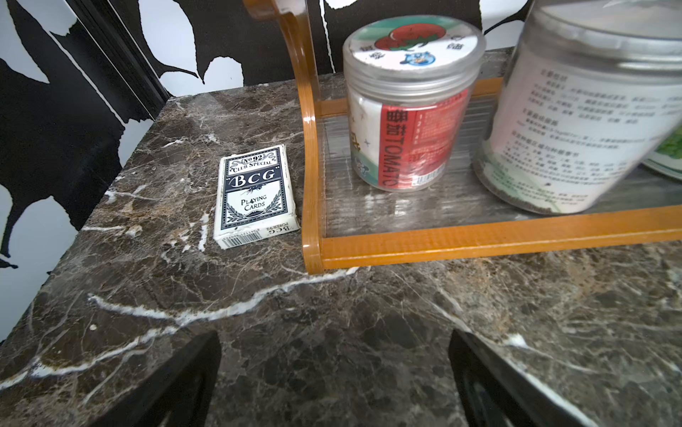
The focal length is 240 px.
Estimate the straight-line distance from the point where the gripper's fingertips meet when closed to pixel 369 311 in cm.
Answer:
6.5

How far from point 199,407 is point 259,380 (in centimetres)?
6.5

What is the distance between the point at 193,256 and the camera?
0.196 metres

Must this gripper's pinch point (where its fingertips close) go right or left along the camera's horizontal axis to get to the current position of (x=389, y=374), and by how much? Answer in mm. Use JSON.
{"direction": "right", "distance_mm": 30}

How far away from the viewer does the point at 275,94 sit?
0.339m

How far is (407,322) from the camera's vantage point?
14.8 cm

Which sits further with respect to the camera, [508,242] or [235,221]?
[235,221]

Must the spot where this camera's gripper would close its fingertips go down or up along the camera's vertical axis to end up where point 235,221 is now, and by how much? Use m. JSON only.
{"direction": "up", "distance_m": 0.040}

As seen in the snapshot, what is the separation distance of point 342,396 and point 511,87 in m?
0.193

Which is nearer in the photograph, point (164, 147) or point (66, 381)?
point (66, 381)

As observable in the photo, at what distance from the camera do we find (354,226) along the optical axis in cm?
19.5

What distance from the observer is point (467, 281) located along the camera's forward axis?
0.159 meters

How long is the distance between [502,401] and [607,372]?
11.1 centimetres

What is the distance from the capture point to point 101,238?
219 mm

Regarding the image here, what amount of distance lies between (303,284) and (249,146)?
175 mm

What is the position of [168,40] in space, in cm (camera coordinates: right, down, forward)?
(-24.5, -22.8, 35.1)

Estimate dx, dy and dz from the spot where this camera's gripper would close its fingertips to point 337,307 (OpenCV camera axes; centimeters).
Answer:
(0.2, 1.2, 6.4)

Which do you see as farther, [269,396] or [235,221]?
[235,221]

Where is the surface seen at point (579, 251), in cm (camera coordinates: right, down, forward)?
(16.5, 2.8, 16.1)

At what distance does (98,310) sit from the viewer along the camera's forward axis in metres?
0.177

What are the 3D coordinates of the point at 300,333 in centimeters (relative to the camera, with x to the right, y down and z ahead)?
(-2.2, 7.6, 15.2)

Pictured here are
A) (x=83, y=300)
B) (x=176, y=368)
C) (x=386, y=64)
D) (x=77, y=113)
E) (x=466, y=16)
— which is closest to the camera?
(x=176, y=368)

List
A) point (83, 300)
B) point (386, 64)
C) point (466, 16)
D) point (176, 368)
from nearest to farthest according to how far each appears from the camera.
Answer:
1. point (176, 368)
2. point (386, 64)
3. point (83, 300)
4. point (466, 16)

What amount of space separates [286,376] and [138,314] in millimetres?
119

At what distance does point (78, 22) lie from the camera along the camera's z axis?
0.304 meters

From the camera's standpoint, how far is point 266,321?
0.522ft

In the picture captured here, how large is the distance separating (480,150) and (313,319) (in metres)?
0.171
